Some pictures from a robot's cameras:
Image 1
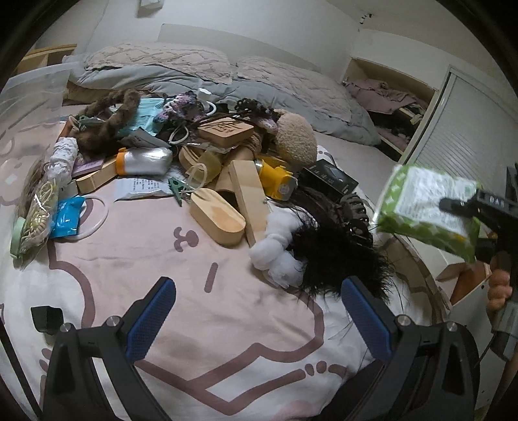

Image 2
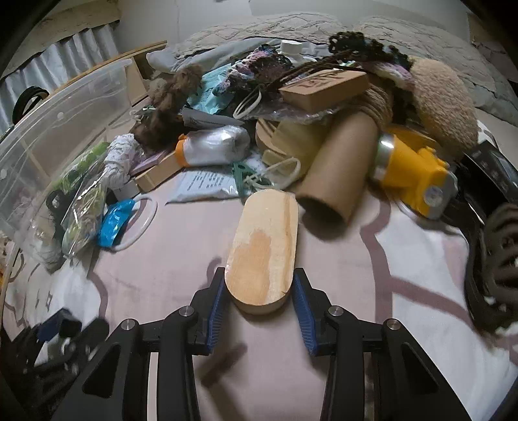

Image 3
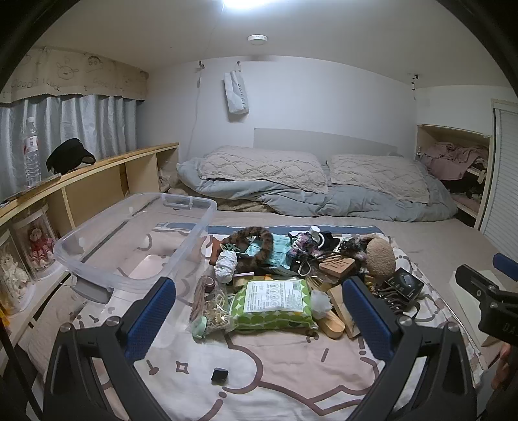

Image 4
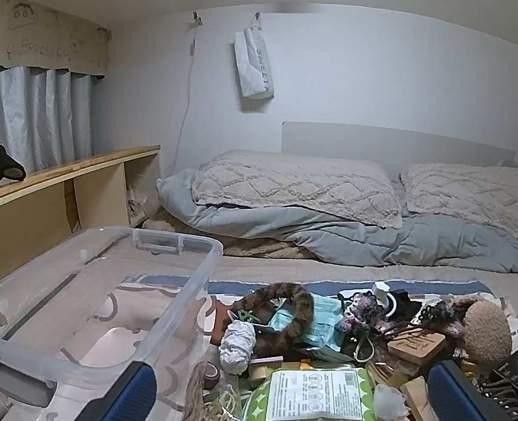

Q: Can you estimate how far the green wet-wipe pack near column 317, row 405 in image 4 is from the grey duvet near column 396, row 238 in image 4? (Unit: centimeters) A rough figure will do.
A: Around 71 cm.
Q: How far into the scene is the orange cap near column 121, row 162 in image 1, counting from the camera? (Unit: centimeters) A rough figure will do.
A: 24 cm or so.
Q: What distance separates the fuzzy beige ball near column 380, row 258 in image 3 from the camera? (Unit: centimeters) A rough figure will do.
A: Estimated at 46 cm.
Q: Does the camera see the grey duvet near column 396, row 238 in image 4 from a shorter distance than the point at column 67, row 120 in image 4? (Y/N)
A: Y.
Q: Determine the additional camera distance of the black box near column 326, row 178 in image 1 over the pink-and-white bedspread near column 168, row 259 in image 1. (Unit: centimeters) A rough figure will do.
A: Just about 16 cm.
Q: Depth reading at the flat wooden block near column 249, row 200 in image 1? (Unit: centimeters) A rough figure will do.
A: Approximately 24 cm.
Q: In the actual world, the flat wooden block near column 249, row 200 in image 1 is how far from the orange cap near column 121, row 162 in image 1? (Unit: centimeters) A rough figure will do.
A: approx 21 cm
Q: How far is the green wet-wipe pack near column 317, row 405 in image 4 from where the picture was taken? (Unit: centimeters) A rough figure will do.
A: Roughly 33 cm.
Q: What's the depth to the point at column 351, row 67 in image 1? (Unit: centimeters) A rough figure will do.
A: Roughly 114 cm.
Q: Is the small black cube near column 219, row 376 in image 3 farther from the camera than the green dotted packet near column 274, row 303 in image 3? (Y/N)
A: N.
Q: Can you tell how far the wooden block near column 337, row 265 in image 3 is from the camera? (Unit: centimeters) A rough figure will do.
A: 44 cm.
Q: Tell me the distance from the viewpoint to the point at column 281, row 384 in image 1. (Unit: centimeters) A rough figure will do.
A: 12 cm.
